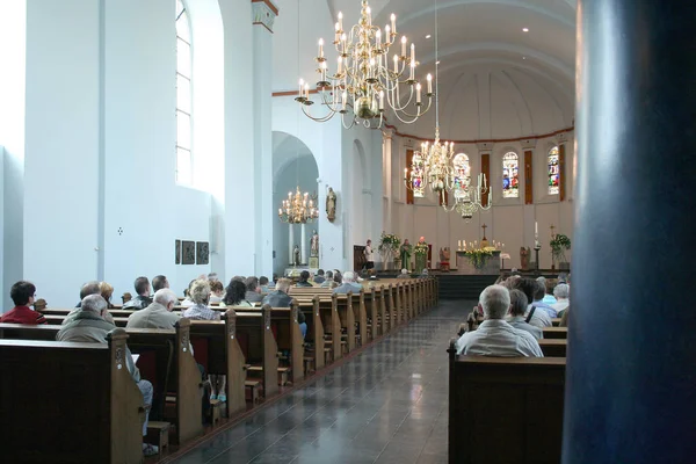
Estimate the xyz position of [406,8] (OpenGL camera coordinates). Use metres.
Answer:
(1.83, 6.97, -19.02)

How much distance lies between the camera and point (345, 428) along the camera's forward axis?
4875 mm

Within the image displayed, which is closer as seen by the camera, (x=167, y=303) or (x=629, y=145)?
(x=629, y=145)

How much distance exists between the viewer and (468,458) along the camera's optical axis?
10.8 feet

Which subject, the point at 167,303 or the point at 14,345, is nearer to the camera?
the point at 14,345

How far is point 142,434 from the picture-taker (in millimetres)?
3852

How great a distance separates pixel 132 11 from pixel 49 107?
2.61 meters

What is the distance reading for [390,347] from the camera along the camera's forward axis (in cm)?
955

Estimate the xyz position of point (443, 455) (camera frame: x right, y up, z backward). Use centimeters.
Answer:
(66, -154, -421)

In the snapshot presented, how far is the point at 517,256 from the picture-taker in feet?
90.9

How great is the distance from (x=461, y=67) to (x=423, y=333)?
56.2ft

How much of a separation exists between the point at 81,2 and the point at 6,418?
684cm

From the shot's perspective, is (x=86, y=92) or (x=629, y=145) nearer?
(x=629, y=145)

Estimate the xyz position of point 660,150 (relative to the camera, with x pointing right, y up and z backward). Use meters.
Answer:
(0.51, 0.13, -1.00)

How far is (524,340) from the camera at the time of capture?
12.0 ft

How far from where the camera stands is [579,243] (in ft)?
3.68

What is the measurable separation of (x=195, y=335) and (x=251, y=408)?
2.78 feet

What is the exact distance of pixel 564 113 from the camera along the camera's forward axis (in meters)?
25.7

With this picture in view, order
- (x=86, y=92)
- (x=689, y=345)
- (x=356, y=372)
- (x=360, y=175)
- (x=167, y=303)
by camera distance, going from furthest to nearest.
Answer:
(x=360, y=175)
(x=86, y=92)
(x=356, y=372)
(x=167, y=303)
(x=689, y=345)

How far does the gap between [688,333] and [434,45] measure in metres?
22.7

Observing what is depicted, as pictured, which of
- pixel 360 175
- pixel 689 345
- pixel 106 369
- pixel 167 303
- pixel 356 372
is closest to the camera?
pixel 689 345

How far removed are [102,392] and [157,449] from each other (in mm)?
807

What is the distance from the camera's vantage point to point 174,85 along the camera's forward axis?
11141 mm
